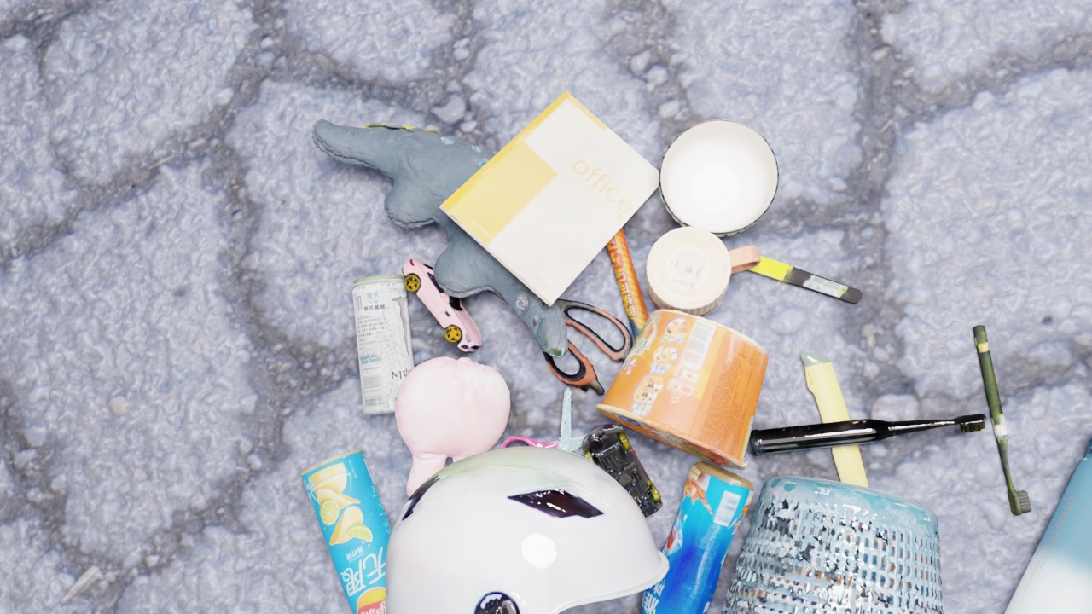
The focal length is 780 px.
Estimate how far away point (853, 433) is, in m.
0.746
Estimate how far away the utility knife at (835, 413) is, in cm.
78.3
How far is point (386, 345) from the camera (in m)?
0.816
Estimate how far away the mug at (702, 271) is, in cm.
77.3
